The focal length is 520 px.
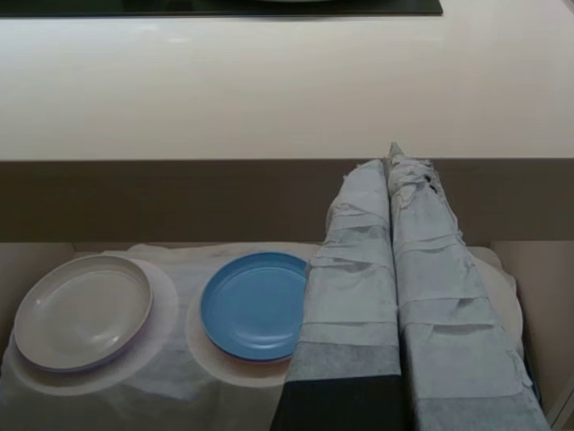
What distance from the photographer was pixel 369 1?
0.605m

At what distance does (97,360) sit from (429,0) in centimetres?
64.1

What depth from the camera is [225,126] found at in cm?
42.6

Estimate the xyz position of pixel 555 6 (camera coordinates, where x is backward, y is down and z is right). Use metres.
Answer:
(-0.563, -0.243, 0.312)

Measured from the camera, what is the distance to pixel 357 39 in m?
0.529

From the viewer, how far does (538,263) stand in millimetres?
699

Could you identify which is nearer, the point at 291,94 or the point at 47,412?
the point at 291,94

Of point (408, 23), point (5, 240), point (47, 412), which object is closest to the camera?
point (5, 240)

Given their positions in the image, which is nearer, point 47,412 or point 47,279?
point 47,412

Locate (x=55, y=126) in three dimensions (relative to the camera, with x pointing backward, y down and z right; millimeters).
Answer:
(-446, -73, -188)

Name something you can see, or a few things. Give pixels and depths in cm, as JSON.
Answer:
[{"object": "beige plate", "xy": [84, 311], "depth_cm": 81.2}, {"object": "blue plate", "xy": [254, 303], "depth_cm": 79.9}]

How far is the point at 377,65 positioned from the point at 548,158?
190mm

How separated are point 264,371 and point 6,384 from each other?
1.176 feet

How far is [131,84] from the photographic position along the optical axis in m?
0.488

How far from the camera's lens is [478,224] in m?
0.419

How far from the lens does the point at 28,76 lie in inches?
20.22

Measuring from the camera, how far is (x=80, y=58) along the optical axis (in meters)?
0.536

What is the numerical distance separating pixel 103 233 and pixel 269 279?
38.8 cm
